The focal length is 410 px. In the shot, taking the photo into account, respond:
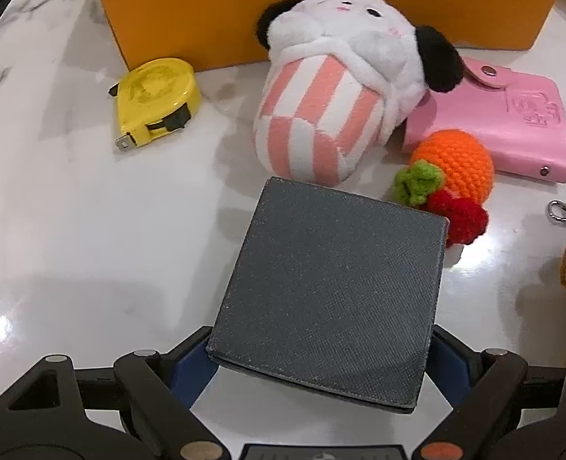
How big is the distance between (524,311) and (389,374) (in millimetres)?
106

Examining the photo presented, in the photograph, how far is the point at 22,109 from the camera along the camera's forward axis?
24.4 centimetres

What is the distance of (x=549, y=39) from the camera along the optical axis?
263 mm

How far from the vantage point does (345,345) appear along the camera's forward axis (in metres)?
0.116

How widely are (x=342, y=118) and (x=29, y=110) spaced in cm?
22.5

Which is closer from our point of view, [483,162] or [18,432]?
[18,432]

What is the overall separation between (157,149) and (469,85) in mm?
179

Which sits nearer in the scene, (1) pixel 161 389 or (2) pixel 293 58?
(1) pixel 161 389

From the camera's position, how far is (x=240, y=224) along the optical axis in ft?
0.643

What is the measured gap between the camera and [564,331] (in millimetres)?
166

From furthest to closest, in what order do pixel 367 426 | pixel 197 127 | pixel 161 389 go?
pixel 197 127, pixel 367 426, pixel 161 389

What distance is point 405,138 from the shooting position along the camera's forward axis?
7.74 inches

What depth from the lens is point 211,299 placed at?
0.594 feet

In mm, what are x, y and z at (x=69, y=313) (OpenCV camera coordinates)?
(-107, 41, 180)

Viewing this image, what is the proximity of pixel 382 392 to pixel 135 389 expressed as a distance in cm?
6.9

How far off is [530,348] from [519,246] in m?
0.054

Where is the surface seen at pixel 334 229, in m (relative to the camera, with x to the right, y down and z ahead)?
(0.017, 0.000, 0.132)

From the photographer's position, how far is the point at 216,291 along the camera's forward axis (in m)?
0.183

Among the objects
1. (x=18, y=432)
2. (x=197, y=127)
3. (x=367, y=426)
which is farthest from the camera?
(x=197, y=127)

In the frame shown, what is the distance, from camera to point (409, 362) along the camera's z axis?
0.370ft

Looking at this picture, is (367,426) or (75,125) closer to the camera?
(367,426)

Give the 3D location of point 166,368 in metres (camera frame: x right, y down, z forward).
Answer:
(-0.032, 0.037, 0.103)

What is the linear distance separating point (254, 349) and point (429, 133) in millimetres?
138
